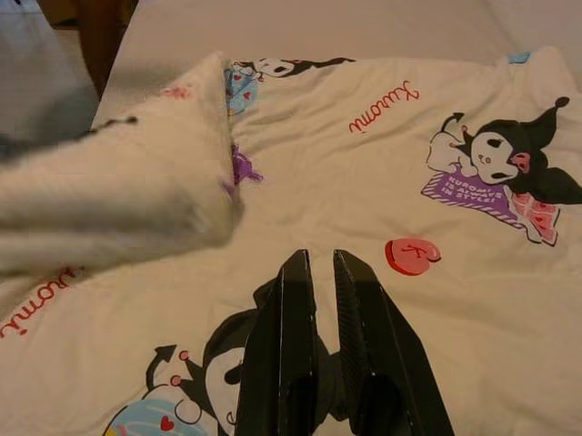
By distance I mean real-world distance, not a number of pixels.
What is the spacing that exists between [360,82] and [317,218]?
0.290 metres

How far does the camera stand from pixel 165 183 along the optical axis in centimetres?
44.8

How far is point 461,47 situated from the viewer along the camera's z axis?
0.778m

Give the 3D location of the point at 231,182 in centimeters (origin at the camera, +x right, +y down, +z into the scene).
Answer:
(-7.9, -4.2, 49.2)

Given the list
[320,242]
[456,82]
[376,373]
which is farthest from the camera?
[456,82]

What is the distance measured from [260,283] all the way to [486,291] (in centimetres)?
27.2

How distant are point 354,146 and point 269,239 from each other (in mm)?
216

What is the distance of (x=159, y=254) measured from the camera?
1.543ft

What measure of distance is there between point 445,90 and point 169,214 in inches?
19.62

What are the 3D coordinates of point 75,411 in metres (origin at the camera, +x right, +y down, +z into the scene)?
(-0.208, 0.192, 0.358)

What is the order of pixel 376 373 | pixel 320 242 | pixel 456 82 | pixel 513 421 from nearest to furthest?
pixel 376 373, pixel 513 421, pixel 320 242, pixel 456 82

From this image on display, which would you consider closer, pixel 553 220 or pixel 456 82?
pixel 553 220

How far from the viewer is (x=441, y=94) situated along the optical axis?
2.061 ft

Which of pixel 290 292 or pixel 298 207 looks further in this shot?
pixel 298 207

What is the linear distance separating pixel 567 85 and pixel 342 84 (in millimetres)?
365

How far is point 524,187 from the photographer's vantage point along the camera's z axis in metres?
0.530

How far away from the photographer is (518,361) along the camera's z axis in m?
0.387

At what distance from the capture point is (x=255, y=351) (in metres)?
0.075

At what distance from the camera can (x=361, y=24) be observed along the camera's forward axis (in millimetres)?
839

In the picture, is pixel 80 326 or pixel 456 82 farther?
pixel 456 82

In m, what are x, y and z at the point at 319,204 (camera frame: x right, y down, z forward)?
(0.041, -0.013, 0.532)

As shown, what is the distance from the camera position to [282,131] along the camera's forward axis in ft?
2.011

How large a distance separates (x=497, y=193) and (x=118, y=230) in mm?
512
